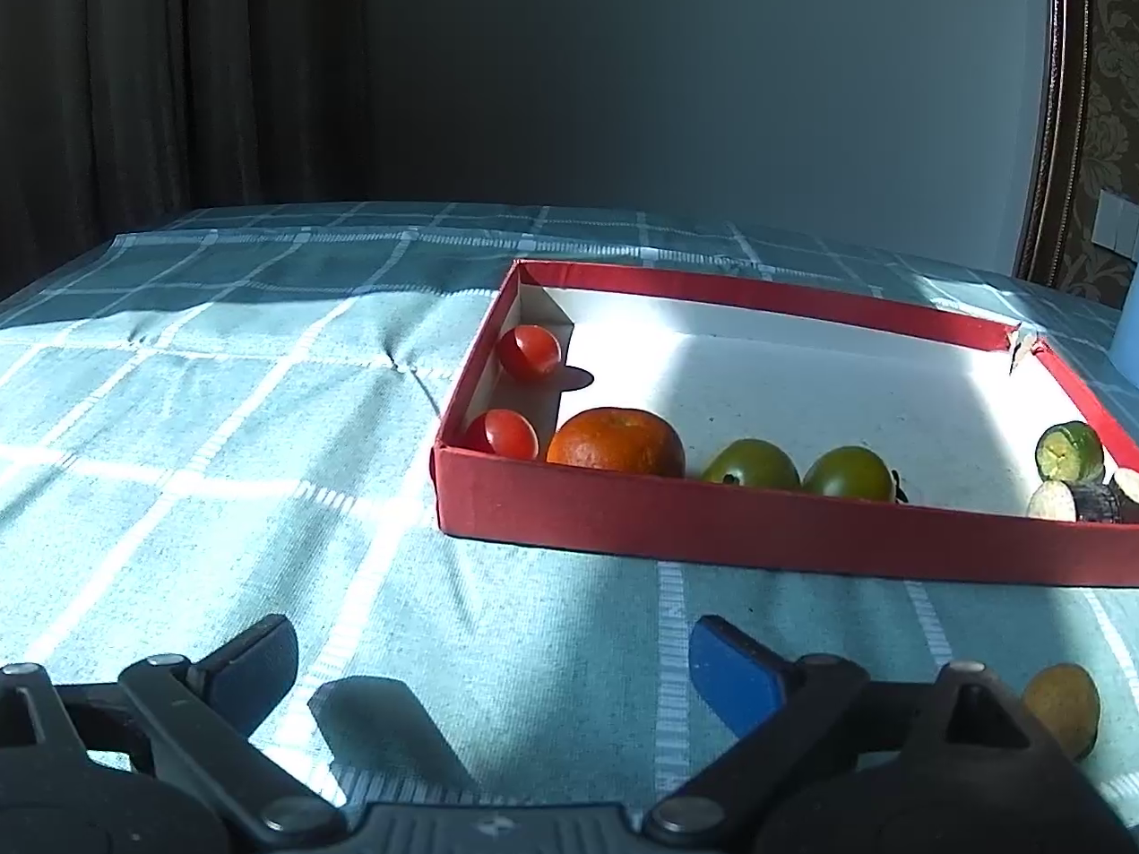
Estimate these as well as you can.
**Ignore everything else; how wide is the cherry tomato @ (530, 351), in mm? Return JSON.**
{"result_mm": 26}

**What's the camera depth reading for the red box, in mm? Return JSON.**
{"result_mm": 320}

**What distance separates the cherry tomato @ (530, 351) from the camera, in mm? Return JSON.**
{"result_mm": 290}

